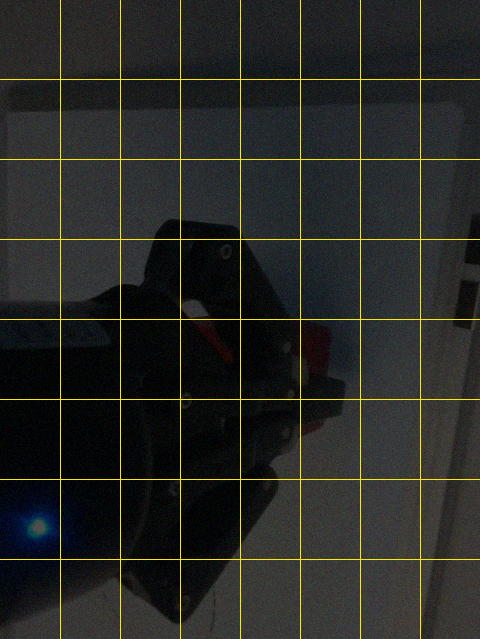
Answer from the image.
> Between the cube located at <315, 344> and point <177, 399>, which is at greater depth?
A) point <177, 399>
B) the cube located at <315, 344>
B
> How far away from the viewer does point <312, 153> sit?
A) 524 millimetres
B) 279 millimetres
B
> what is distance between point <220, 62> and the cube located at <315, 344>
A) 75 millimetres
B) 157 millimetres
B
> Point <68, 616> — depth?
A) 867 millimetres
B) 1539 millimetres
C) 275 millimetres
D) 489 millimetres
D
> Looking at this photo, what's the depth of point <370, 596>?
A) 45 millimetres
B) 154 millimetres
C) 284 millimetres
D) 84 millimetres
C
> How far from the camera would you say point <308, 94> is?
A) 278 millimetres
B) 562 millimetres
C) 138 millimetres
A
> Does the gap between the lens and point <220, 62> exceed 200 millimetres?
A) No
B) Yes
B
